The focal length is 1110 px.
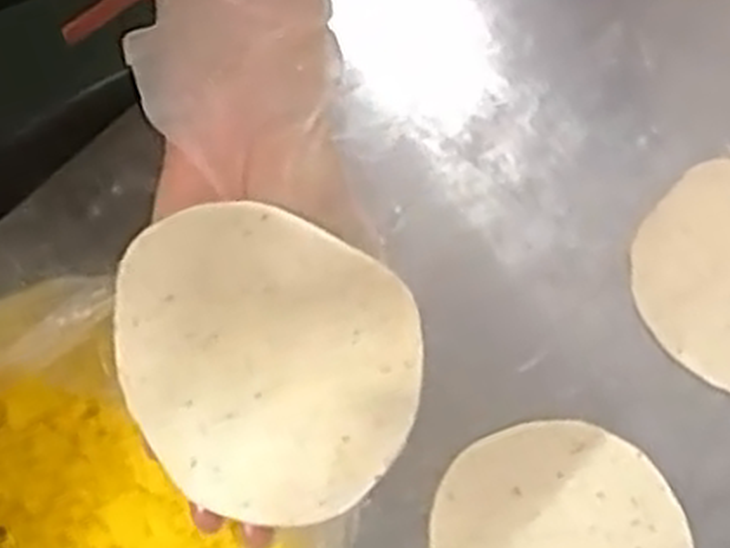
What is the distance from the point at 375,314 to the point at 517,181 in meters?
0.20

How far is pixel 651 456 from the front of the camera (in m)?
0.56

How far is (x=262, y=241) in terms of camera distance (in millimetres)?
396

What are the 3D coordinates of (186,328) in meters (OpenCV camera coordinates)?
(-0.068, 0.020, 0.427)

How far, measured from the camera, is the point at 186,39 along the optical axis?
1.267ft

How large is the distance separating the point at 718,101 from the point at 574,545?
0.810 feet

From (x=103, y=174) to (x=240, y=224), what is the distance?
0.681 feet

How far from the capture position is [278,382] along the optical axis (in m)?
0.43

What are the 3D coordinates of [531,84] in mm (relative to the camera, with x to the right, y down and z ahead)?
(91, -104, 598)

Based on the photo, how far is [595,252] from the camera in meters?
0.58

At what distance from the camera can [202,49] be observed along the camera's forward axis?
384 mm

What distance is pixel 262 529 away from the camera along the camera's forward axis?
43.1 centimetres

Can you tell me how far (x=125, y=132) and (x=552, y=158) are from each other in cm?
22.7

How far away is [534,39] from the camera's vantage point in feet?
1.98

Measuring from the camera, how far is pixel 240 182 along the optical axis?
389 mm

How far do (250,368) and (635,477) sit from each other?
8.93 inches

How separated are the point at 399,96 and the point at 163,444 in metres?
0.24

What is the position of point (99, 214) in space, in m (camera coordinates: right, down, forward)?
(-0.135, -0.031, 0.570)
